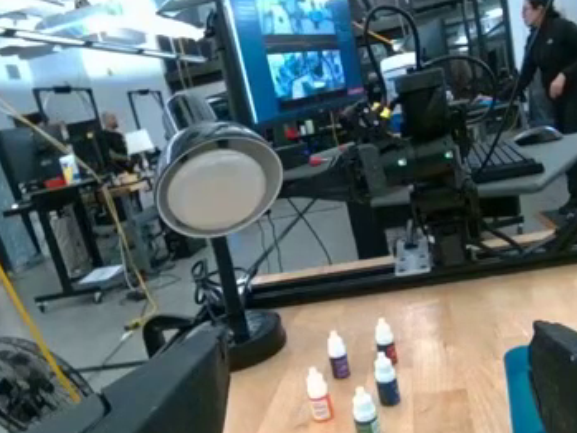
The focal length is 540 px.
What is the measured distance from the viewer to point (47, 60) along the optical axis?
5000 mm

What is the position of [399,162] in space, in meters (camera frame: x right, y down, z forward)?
(0.133, -0.064, 0.636)

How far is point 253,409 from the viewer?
52.5 centimetres

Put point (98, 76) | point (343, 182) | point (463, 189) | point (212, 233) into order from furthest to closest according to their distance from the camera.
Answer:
point (98, 76), point (463, 189), point (343, 182), point (212, 233)

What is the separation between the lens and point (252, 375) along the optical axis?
0.598 m

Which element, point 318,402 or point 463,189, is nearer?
point 318,402

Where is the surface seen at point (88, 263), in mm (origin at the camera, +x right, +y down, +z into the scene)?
(-1435, 345, 3947)

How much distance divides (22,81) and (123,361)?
3.296 metres

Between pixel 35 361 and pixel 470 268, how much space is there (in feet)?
5.522

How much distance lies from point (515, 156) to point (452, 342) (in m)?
0.699

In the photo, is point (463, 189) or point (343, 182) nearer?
point (343, 182)

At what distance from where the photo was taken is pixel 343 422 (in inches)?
18.23

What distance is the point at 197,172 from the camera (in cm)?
50.0

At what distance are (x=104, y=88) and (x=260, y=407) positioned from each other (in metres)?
5.027

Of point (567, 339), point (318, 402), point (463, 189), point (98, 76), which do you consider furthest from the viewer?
point (98, 76)

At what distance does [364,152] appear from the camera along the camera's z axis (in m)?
0.584

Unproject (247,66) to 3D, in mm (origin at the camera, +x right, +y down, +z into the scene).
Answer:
(-87, -323, 1187)

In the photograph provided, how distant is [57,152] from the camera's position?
153.44 inches

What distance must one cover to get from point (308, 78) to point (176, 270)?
2799mm

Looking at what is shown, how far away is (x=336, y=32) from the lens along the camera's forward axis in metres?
1.638

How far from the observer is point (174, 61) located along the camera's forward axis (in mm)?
5133

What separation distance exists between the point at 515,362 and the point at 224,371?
0.366m

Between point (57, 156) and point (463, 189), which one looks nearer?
point (463, 189)
